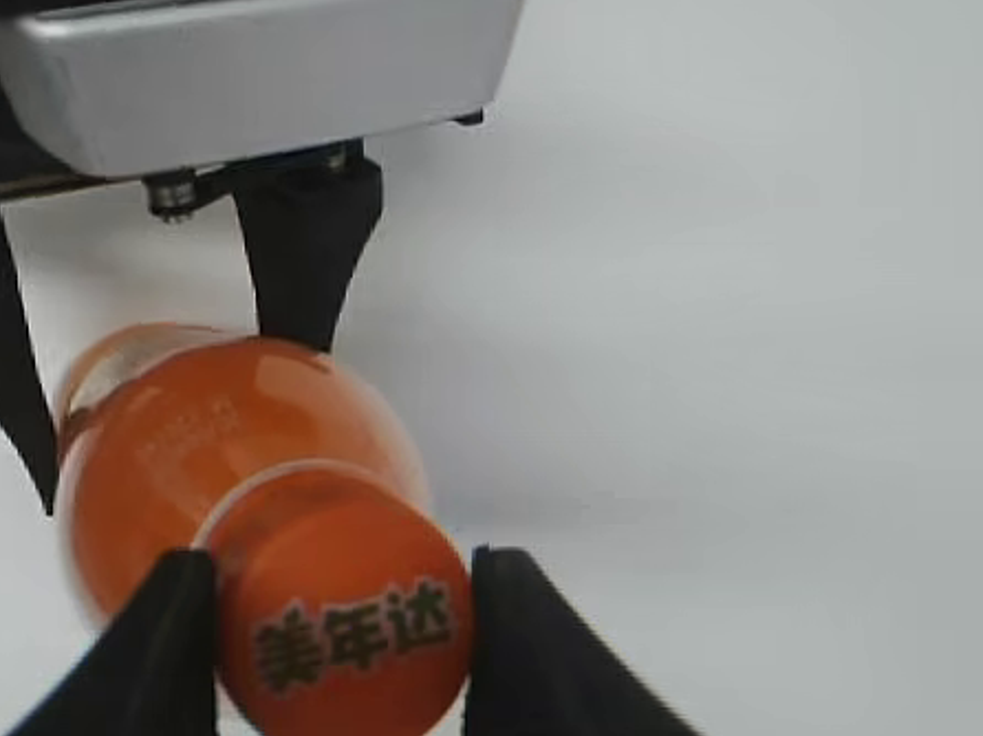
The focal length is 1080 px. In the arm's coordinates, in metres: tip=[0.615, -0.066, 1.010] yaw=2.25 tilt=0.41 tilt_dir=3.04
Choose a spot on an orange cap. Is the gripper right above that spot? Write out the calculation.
Orange cap: at (347, 635)
Going straight down, the gripper lands at: (347, 641)
Offset right in the image ≈ -0.002 m
Offset up in the image ≈ 0.003 m
Image right, in the arm's axes = (cos(yaw), sin(yaw)) = (cos(2.25), sin(2.25)) = (-0.628, 0.778)
Image up, in the arm's axes = (-sin(yaw), cos(yaw)) = (-0.778, -0.628)
Move = offset right * image right + offset up * image up = -0.002 * (-0.628, 0.778) + 0.003 * (-0.778, -0.628) = (-0.001, -0.003) m
Target = tip + move = (0.615, -0.066) + (-0.001, -0.003) = (0.614, -0.069) m
Length of the move = sqrt((-0.001)^2 + (-0.003)^2) = 0.003 m
Lined up (within 0.02 m)? 0.003 < 0.02, so yes
